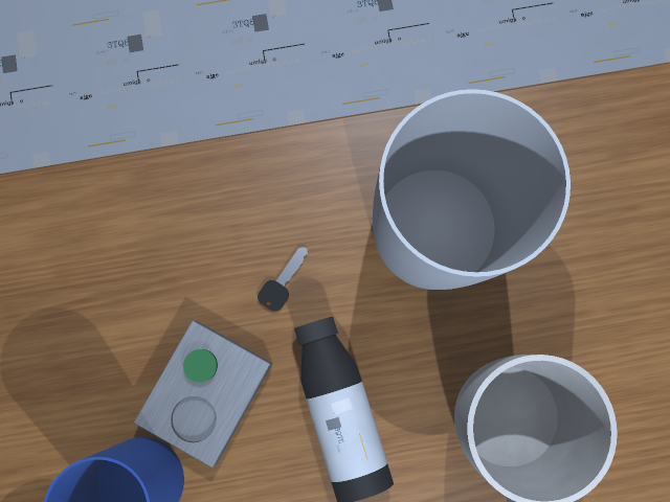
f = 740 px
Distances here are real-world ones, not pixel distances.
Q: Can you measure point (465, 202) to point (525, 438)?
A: around 184 mm
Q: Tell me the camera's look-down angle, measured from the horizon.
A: around 83°
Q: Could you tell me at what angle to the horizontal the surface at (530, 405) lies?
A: around 0°
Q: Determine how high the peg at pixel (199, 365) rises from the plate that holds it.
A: around 7 mm
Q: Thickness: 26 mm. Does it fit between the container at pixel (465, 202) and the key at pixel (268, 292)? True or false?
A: true
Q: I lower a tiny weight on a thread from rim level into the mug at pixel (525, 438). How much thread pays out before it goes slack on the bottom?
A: around 90 mm
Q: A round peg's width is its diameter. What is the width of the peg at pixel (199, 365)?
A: around 24 mm
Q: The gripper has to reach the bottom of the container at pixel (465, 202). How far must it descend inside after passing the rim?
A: around 164 mm
